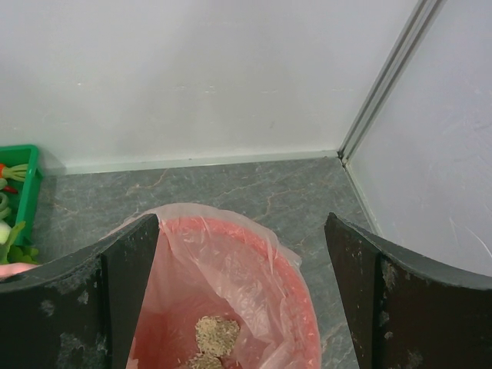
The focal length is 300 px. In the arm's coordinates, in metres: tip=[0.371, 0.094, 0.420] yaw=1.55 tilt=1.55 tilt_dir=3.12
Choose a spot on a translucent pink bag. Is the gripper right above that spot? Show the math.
Translucent pink bag: at (231, 254)
Where the gripper would land: (218, 355)
Gap right in the image ~ 0.007 m
Gap up in the image ~ 0.083 m
Image right, in the arm's axes = (cos(yaw), sin(yaw)) = (cos(1.55), sin(1.55)) = (0.021, 1.000)
Image up, in the arm's axes = (-sin(yaw), cos(yaw)) = (-1.000, 0.021)
Move = gap right * image right + gap up * image up = 0.007 * (0.021, 1.000) + 0.083 * (-1.000, 0.021) = (-0.083, 0.009) m
New position = tip + move = (0.371, 0.094) + (-0.083, 0.009) = (0.288, 0.103) m
Length of the move = sqrt((-0.083)**2 + 0.009**2) = 0.083 m
Lined up (within 0.02 m)? 0.083 >= 0.02, so no
